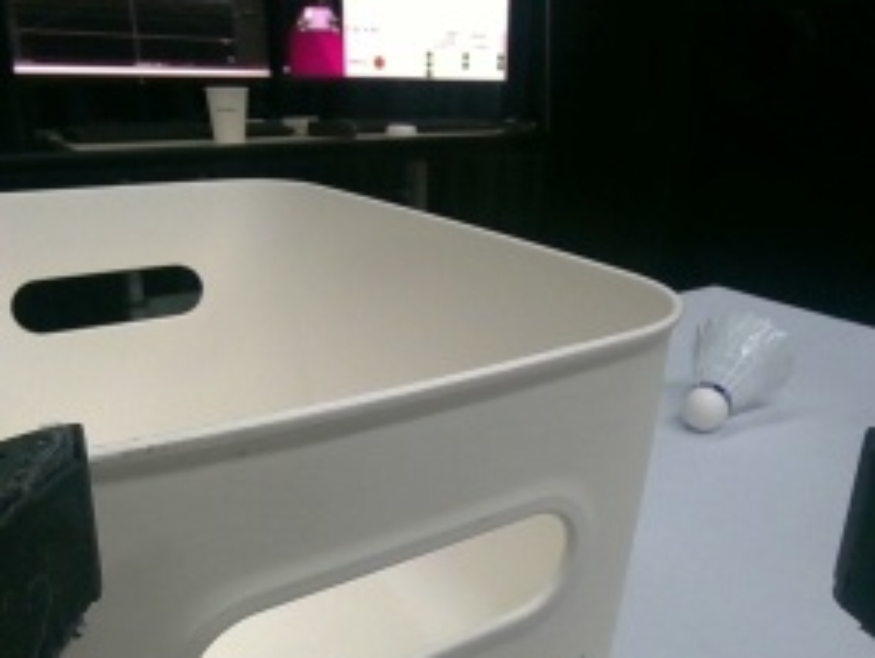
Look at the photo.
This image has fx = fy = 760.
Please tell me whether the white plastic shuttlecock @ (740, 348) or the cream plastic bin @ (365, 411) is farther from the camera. white plastic shuttlecock
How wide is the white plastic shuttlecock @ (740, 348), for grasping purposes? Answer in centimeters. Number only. 5.5
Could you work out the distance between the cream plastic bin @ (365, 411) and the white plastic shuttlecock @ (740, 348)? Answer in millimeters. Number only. 411
